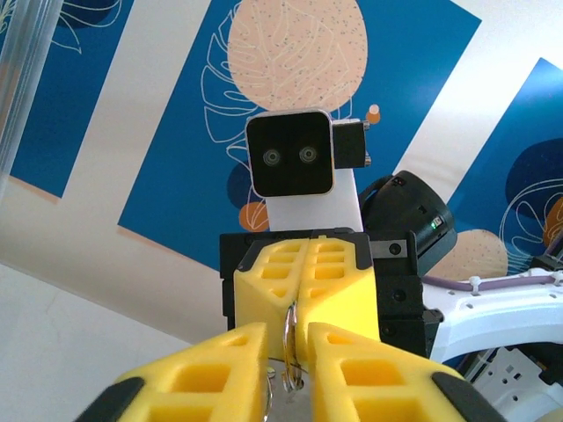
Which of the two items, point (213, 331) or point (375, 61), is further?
point (213, 331)

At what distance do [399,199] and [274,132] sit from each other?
0.120m

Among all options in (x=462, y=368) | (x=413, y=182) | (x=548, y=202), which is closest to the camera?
(x=413, y=182)

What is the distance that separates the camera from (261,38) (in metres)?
0.577

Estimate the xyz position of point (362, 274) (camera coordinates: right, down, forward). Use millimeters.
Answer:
(27, 21, 115)

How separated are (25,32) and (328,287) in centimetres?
68.2

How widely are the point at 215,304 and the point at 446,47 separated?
2.092 feet

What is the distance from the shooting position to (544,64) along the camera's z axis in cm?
59.4

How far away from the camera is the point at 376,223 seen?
0.243m

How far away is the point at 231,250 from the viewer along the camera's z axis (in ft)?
0.580

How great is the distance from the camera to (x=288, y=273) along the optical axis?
123 mm

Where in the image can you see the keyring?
[290,339]

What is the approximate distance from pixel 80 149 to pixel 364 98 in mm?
516

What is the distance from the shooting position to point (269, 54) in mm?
584

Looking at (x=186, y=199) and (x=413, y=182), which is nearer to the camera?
(x=413, y=182)

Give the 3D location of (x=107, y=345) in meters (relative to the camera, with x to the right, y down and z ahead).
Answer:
(-0.281, 0.219, 0.553)

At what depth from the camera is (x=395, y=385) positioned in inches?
2.52

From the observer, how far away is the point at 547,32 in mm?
581
